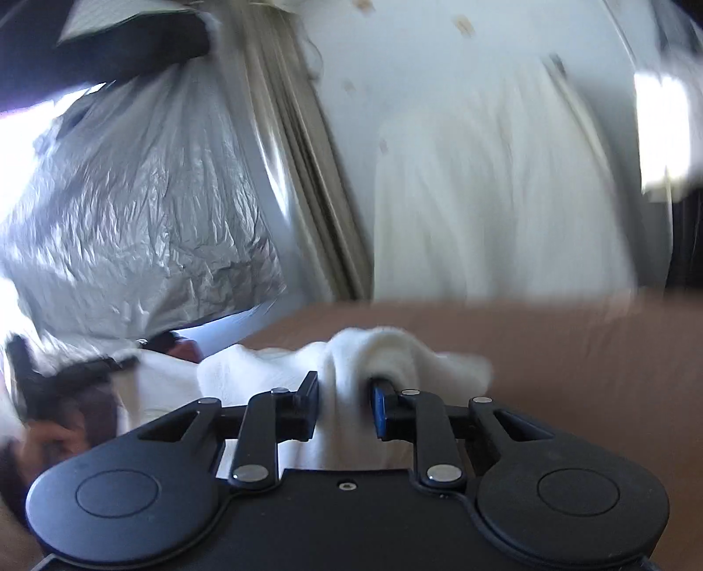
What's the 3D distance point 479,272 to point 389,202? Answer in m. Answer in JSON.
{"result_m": 0.38}
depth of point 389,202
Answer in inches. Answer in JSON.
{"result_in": 40}
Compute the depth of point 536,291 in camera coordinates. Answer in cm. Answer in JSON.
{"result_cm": 71}
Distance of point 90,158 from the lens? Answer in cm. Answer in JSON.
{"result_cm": 91}
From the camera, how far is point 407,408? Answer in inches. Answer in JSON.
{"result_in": 4}
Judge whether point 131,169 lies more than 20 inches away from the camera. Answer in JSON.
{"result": true}
